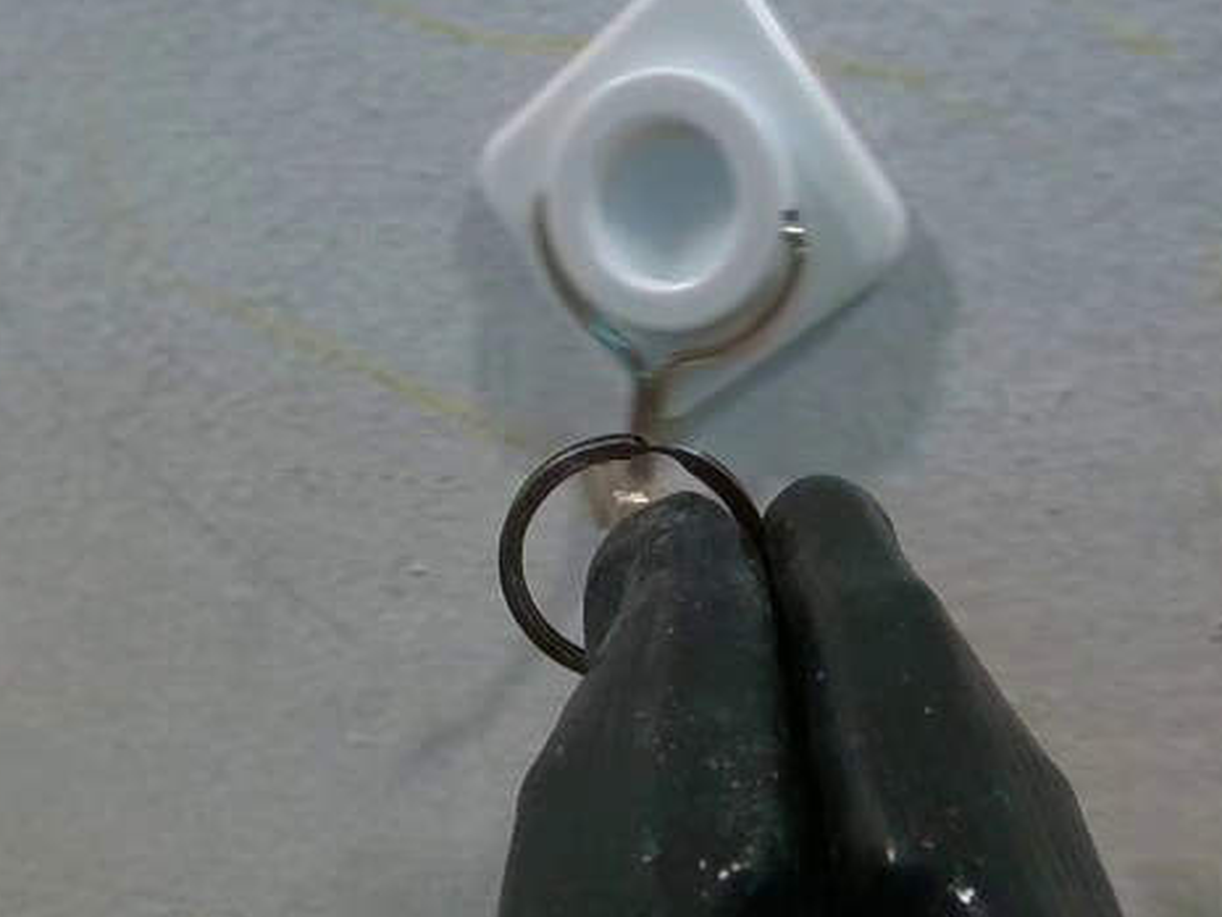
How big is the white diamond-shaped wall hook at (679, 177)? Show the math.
Real size: about 4.1 cm
Opposite edges: (589, 44), (792, 342)
Size in pixels = sqrt((792 - 589)^2 + (342 - 44)^2) = 361 px
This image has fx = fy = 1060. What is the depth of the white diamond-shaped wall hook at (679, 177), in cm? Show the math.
Depth = focal length * real size / size in pixels = 1060 * 4.1 / 361 = 12.0 cm
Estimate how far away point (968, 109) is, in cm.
11.2
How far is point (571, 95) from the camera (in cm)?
12.3
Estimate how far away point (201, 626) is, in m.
0.173
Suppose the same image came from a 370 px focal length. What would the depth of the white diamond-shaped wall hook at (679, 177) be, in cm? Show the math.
Depth = focal length * real size / size in pixels = 370 * 4.1 / 361 = 4.2 cm
